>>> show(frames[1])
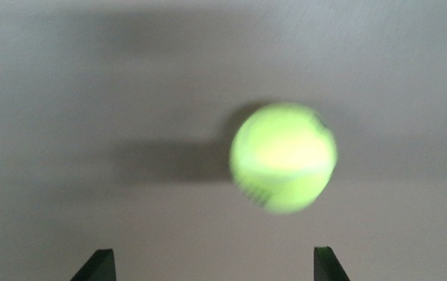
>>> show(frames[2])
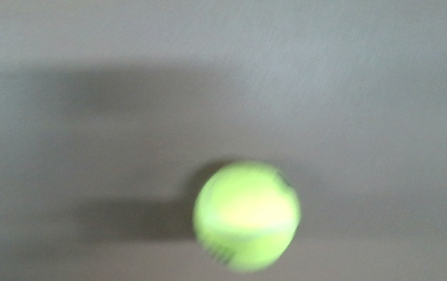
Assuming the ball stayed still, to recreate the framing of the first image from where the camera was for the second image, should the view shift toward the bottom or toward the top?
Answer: toward the bottom
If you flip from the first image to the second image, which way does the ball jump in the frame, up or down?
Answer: down
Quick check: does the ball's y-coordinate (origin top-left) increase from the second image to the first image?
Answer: no
